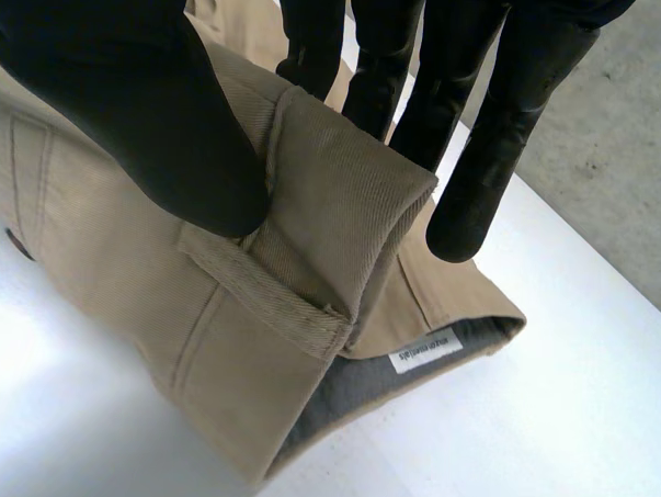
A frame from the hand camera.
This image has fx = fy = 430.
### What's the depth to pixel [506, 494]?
24.7 cm

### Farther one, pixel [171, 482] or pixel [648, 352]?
Pixel [648, 352]

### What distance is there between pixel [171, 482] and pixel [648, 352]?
51.4 cm

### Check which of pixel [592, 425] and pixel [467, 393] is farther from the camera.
Pixel [592, 425]

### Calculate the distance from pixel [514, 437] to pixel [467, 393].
4.0 cm

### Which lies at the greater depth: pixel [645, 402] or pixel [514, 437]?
Pixel [645, 402]

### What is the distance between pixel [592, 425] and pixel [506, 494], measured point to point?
13.0 cm

